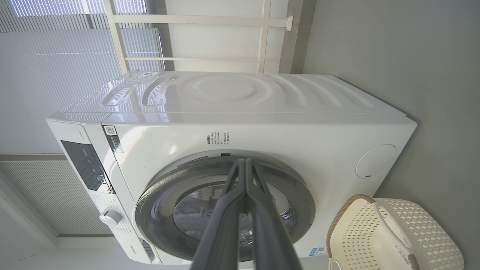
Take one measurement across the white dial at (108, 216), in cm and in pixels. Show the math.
Actual size ≈ 5.2 cm
Endpoints: (102, 212), (119, 223)
Size in pixels = sqrt((119 - 102)^2 + (223 - 212)^2) = 20 px
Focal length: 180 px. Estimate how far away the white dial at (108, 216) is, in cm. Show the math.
Distance = focal length * actual size / size in pixels = 180 * 5.2 / 20 = 46.8 cm
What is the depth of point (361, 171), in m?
0.43
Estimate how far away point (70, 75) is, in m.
0.94
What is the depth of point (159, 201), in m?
0.41
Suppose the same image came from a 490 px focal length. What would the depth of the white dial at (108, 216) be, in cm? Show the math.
Distance = focal length * actual size / size in pixels = 490 * 5.2 / 20 = 127.4 cm
